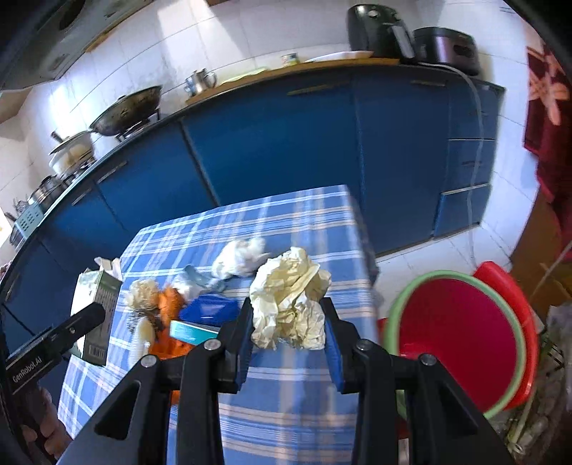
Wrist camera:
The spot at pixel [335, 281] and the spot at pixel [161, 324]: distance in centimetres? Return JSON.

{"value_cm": 23.5}

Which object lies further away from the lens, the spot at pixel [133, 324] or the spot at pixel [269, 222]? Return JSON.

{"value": "spot at pixel [269, 222]"}

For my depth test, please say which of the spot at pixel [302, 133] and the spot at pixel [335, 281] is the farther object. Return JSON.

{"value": "spot at pixel [302, 133]"}

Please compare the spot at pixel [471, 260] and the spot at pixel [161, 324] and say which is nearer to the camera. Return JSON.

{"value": "spot at pixel [161, 324]"}

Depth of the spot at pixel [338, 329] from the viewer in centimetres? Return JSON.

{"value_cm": 8.6}

